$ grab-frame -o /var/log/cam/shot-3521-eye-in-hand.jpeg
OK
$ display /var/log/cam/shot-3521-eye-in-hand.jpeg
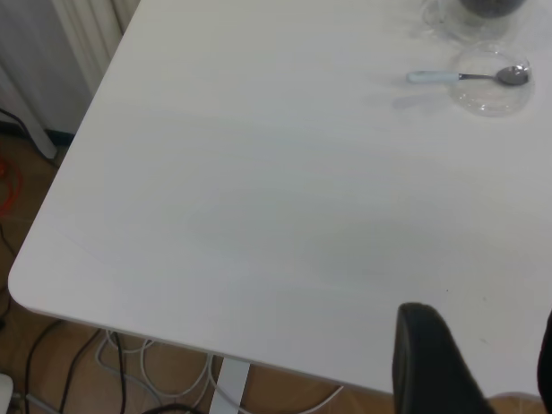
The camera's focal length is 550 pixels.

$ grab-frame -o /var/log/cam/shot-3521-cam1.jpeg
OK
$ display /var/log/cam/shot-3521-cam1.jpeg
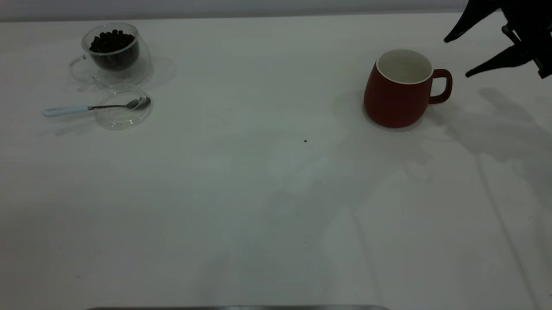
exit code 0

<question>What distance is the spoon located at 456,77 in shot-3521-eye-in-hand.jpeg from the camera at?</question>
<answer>58cm</answer>
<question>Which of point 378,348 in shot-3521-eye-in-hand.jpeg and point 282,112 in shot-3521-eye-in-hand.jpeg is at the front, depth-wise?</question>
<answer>Point 378,348 in shot-3521-eye-in-hand.jpeg</answer>
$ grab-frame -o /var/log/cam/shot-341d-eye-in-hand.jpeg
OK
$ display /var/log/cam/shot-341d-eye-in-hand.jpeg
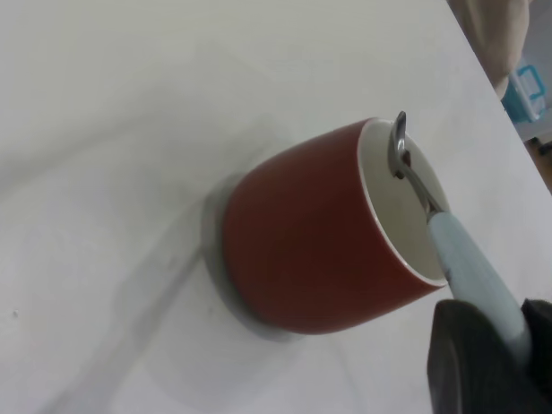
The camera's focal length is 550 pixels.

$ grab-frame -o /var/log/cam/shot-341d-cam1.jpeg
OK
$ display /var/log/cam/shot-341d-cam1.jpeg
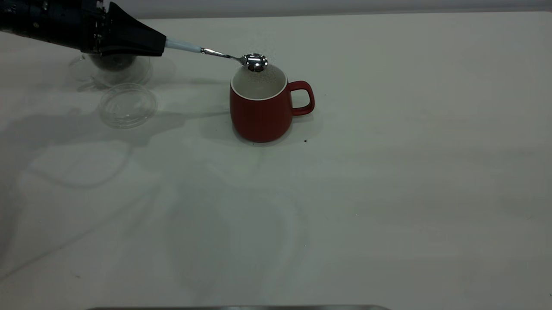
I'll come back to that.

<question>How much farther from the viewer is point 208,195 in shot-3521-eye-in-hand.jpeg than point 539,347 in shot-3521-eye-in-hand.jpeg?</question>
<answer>7cm</answer>
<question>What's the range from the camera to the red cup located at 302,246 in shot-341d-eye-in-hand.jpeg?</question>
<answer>23cm</answer>
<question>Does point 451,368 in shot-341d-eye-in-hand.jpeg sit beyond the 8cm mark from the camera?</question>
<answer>Yes</answer>
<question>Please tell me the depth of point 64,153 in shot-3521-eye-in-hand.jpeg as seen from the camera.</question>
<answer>148cm</answer>
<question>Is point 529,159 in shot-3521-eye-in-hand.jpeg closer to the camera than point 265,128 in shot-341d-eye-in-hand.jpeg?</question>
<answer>No</answer>
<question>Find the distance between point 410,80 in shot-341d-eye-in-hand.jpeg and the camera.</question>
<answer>54cm</answer>
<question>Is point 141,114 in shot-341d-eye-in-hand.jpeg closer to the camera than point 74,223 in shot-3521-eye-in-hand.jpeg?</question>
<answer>Yes</answer>
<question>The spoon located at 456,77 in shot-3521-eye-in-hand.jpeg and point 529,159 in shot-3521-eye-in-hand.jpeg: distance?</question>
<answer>11cm</answer>
